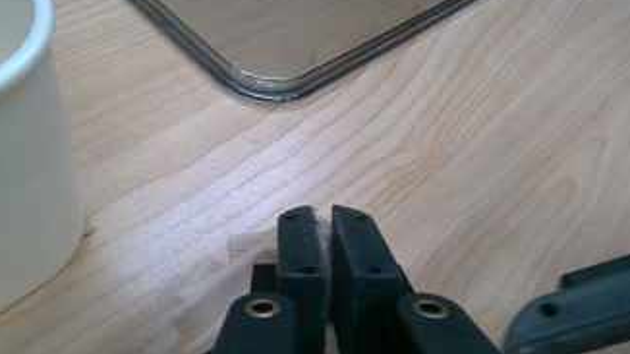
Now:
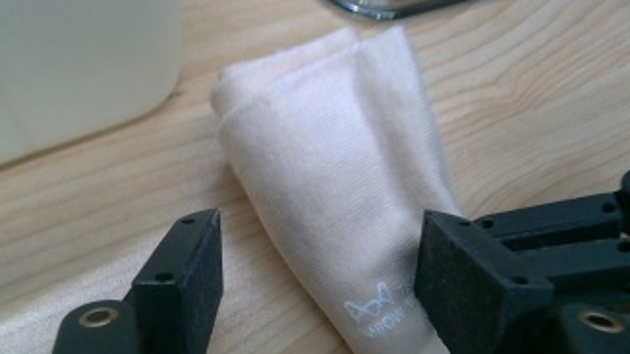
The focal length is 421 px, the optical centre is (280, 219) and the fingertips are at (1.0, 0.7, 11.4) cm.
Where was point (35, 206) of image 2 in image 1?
out of view
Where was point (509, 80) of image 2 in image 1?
[413, 142]
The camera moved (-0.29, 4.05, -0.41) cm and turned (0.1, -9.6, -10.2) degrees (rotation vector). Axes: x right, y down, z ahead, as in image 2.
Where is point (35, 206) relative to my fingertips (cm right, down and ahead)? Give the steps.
Same point in image 1: out of view, so can't triangulate
Estimated depth: about 12.1 cm
Right of the camera = (x - centre x) * depth / focal length = (35 - 280) * 12.1 / 421 = -7.0 cm
Down from the camera = (y - centre y) * depth / focal length = (206 - 219) * 12.1 / 421 = -0.4 cm
From the fingertips = (right, down, depth) - fingertips = (-7.0, -0.4, 12.1) - (1.0, 0.7, 11.4) = (-8.0, -1.1, 0.7) cm
Would closing now pinch that exact spot? no
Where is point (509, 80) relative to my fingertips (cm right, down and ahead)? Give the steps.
Same point in image 1: (413, 142)
Lens distortion: small
With the camera's turn undone = (413, 142) rotated by (-0.1, 9.6, 10.2) degrees = (508, 170)
Parallax in y = 170 - 80 = 90 px
Pixels from centre = 170 - 219 = -49 px
Depth = (focal length * move down - pixels from centre * move ahead) / parallax = (421 * 4.05 - (-49) * (-0.41)) / 90 = (1705.05 - 20.09) / 90 = 1684.96 / 90 = 18.7 cm
Right of the camera = (x - centre x) * depth / focal length = (509 - 280) * 18.7 / 421 = 10.2 cm
Down from the camera = (y - centre y) * depth / focal length = (80 - 219) * 18.7 / 421 = -6.2 cm
From the fingertips = (right, down, depth) - fingertips = (10.2, -6.2, 18.7) - (1.0, 0.7, 11.4) = (9.2, -6.9, 7.3) cm
Would closing now pinch that exact spot? no
